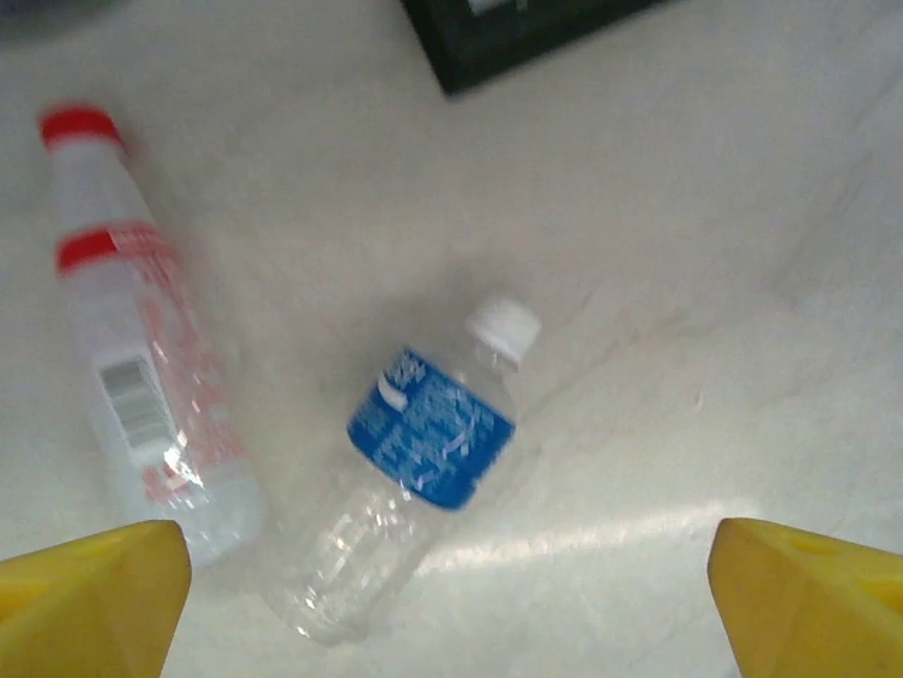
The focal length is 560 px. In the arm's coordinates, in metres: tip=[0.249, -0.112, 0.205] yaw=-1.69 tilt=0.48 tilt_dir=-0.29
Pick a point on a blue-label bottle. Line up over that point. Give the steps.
Blue-label bottle: at (423, 452)
Spot straight below the gripper: (417, 437)
Gap right in the image: about 0.002 m
Gap up in the image: about -0.006 m
Image right, in the arm's axes = (cos(yaw), sin(yaw)) = (cos(-1.69), sin(-1.69)) = (-0.119, -0.993)
Image up, in the arm's axes = (-sin(yaw), cos(yaw)) = (0.993, -0.119)
Move = gap right * image right + gap up * image up = 0.002 * (-0.119, -0.993) + (-0.006) * (0.993, -0.119) = (-0.006, -0.001) m
Goal = tip + move = (0.249, -0.112) + (-0.006, -0.001) = (0.243, -0.113) m
Distance to move = sqrt((-0.006)^2 + (-0.001)^2) = 0.006 m
Lined up before the move (within 0.02 m)? 0.006 < 0.02, so yes
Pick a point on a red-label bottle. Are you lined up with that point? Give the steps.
Red-label bottle: at (141, 382)
Spot straight below the gripper: (417, 437)
Gap right in the image: about -0.109 m
Gap up in the image: about 0.022 m
Image right, in the arm's axes = (cos(yaw), sin(yaw)) = (cos(-1.69), sin(-1.69)) = (-0.119, -0.993)
Image up, in the arm's axes = (-sin(yaw), cos(yaw)) = (0.993, -0.119)
Move = gap right * image right + gap up * image up = -0.109 * (-0.119, -0.993) + 0.022 * (0.993, -0.119) = (0.035, 0.106) m
Goal = tip + move = (0.249, -0.112) + (0.035, 0.106) = (0.284, -0.006) m
Distance to move = sqrt(0.035^2 + 0.106^2) = 0.112 m
Lined up (within 0.02 m)? 0.112 >= 0.02, so no
